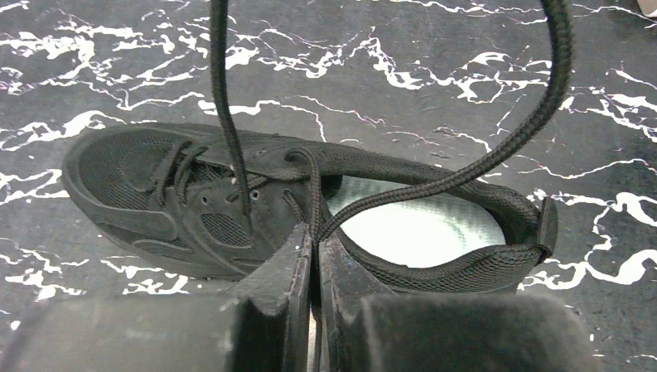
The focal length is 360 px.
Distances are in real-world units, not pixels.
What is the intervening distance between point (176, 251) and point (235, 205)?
45 millimetres

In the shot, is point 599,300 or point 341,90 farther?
point 341,90

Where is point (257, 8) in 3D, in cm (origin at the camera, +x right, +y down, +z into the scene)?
(-6.5, -16.1, 32.4)

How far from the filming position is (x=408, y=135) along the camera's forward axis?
0.869 feet

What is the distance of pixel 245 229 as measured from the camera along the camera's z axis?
17.1cm

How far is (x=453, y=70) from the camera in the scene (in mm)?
280

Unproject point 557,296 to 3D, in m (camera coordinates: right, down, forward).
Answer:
(0.139, 0.067, 0.216)

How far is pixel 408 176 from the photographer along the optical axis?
170 mm

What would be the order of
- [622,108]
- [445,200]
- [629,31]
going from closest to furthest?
[445,200]
[622,108]
[629,31]

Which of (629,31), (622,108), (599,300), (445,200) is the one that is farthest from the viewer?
(629,31)

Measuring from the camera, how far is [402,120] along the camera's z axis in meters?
0.271

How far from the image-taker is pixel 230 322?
0.107 feet

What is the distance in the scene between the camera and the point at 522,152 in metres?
0.250

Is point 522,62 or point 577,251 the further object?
point 522,62

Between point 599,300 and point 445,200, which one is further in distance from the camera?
point 599,300

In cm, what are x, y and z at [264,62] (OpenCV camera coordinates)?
(-5.4, -10.4, 30.1)

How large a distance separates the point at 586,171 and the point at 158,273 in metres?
0.287

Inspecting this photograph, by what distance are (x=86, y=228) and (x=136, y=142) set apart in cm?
10.5

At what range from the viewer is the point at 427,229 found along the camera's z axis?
190 millimetres

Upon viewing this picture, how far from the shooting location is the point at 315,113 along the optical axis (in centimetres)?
27.9

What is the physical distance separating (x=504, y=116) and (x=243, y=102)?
0.645ft

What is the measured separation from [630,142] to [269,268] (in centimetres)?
26.8

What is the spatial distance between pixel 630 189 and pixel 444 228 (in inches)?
5.62
